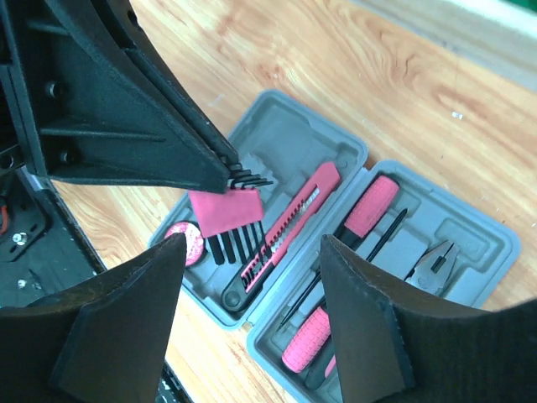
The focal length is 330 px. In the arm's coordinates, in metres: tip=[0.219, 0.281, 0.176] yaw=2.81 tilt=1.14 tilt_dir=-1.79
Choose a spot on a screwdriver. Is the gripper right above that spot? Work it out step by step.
Screwdriver: pixel (372, 206)
Going straight down, the gripper lands at: (297, 262)
Gap right in the image ≈ 0.064 m
Gap up in the image ≈ 0.044 m
Image right, in the arm's axes = (cos(yaw), sin(yaw)) = (cos(2.81), sin(2.81)) = (-0.946, 0.326)
Image up, in the arm's axes = (-sin(yaw), cos(yaw)) = (-0.326, -0.946)
Move = gap right × image right + gap up × image up = 0.064 × (-0.946, 0.326) + 0.044 × (-0.326, -0.946) = (-0.075, -0.021) m
Goal = tip + move = (0.219, 0.281) + (-0.075, -0.021) = (0.144, 0.260) m
Length of the move = √((-0.075)² + (-0.021)²) = 0.078 m
Lined up (within 0.02 m)? 0.078 ≥ 0.02, so no
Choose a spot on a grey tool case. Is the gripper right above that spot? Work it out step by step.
Grey tool case: pixel (282, 140)
Going straight down, the gripper lands at: (297, 262)
Gap right in the image ≈ -0.014 m
Gap up in the image ≈ 0.119 m
Image right, in the arm's axes = (cos(yaw), sin(yaw)) = (cos(2.81), sin(2.81)) = (-0.946, 0.326)
Image up, in the arm's axes = (-sin(yaw), cos(yaw)) = (-0.326, -0.946)
Move = gap right × image right + gap up × image up = -0.014 × (-0.946, 0.326) + 0.119 × (-0.326, -0.946) = (-0.026, -0.117) m
Goal = tip + move = (0.219, 0.281) + (-0.026, -0.117) = (0.193, 0.164) m
Length of the move = √((-0.026)² + (-0.117)²) = 0.120 m
Lined up (within 0.02 m)? 0.120 ≥ 0.02, so no
